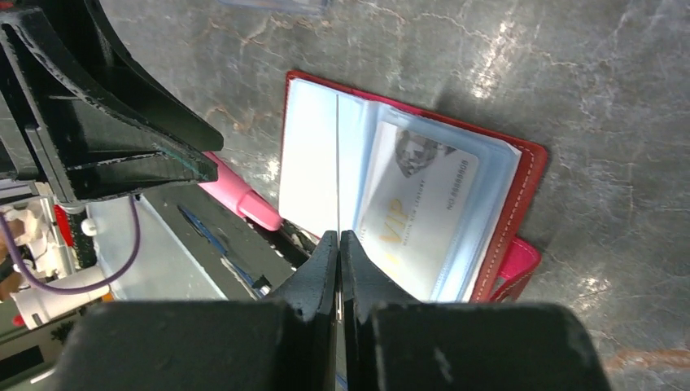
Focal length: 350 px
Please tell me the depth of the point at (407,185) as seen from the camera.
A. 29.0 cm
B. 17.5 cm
B.
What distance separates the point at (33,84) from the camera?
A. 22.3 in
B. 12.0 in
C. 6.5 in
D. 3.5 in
C.
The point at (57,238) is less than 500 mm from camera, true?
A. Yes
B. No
B.
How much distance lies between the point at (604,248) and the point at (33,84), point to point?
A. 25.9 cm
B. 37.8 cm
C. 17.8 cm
A.
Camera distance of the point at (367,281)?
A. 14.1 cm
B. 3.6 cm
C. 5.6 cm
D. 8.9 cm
D.
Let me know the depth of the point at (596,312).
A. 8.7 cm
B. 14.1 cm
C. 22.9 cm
B.
